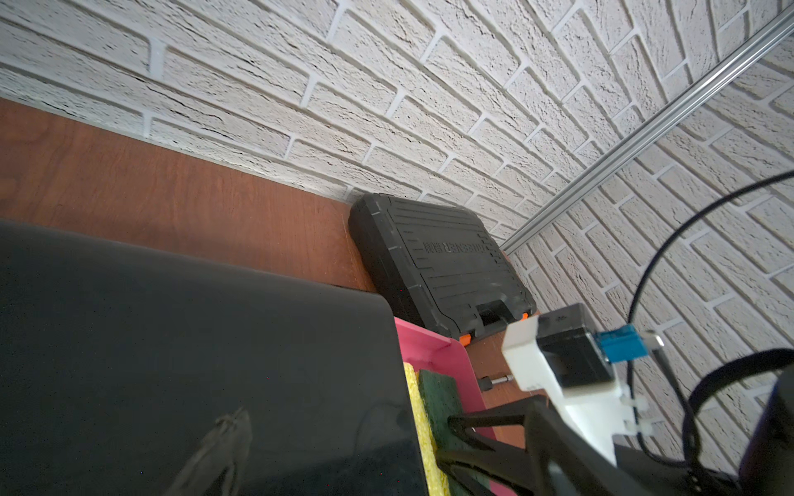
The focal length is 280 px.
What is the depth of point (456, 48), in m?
0.421
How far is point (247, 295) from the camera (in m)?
0.146
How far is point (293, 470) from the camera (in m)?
0.115
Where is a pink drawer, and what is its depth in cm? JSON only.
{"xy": [433, 348], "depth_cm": 29.9}
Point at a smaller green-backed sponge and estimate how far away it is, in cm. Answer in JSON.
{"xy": [439, 395], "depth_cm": 26.0}
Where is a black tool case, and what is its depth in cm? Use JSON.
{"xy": [439, 261], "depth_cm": 47.0}
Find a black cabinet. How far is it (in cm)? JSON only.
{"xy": [193, 344], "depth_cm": 12.1}
